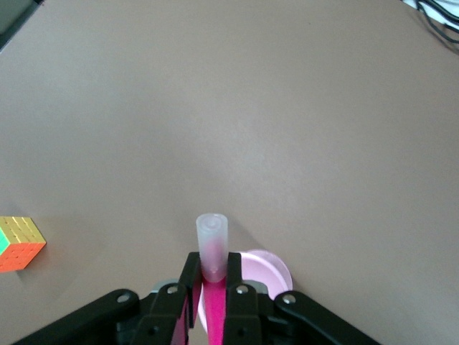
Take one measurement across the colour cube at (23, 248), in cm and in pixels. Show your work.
True size ~ 7.9 cm
Endpoints: (23, 217), (23, 268)
Apparent size = 268 - 217 = 51 px
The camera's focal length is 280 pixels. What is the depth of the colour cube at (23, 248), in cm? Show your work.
Depth = focal length * true size / apparent size = 280 * 7.9 / 51 = 43.4 cm
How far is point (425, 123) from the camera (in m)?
0.32
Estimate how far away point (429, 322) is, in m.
0.28
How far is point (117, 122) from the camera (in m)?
0.44
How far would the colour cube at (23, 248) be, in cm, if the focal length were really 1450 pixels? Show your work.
Depth = focal length * true size / apparent size = 1450 * 7.9 / 51 = 224.6 cm
